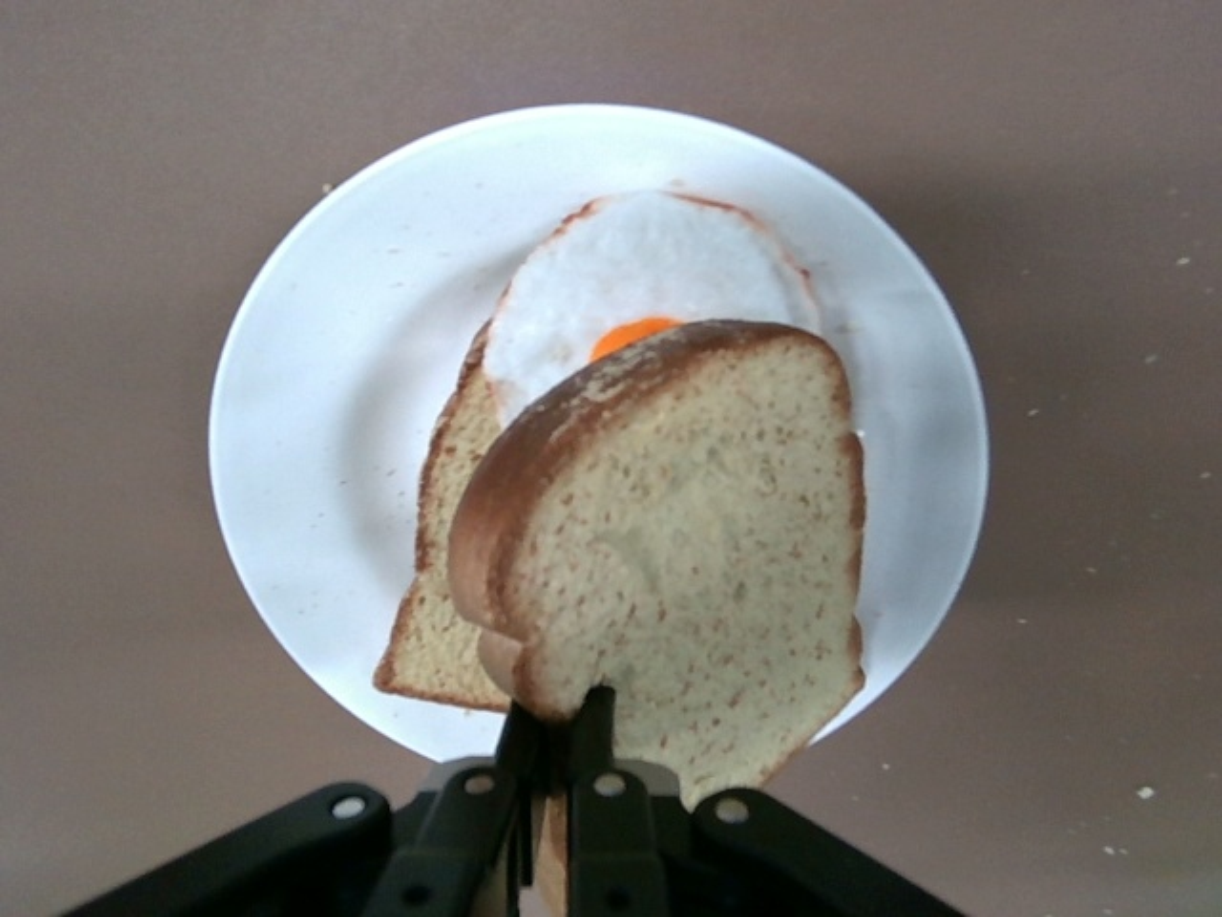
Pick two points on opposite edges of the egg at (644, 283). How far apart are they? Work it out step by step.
True size ~ 7.7 cm
Edge pixels: (490, 330), (779, 243)
Size in the image = sqrt((779 - 490)**2 + (330 - 243)**2) = 302 px
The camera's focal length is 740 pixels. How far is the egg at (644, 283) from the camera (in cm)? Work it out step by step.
Distance from the camera = focal length * true size / size in the image = 740 * 7.7 / 302 = 18.9 cm
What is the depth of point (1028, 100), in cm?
19.8
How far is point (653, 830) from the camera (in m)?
0.109
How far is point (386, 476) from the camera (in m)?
0.231
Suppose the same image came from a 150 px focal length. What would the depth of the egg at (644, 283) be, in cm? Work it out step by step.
Distance from the camera = focal length * true size / size in the image = 150 * 7.7 / 302 = 3.8 cm
